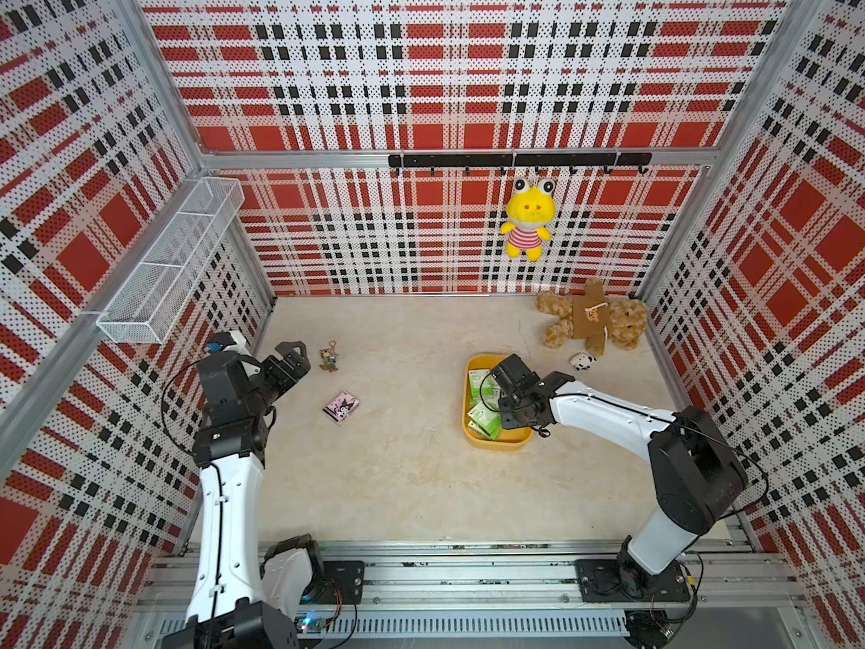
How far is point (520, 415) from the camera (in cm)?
74.7
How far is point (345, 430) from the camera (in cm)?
96.2
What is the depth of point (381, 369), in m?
1.08
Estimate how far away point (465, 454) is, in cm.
92.3
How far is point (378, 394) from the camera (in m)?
1.02
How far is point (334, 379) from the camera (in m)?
1.06
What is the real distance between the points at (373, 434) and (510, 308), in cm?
58.4
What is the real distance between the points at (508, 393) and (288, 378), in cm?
39.5
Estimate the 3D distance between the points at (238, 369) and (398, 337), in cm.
60.9
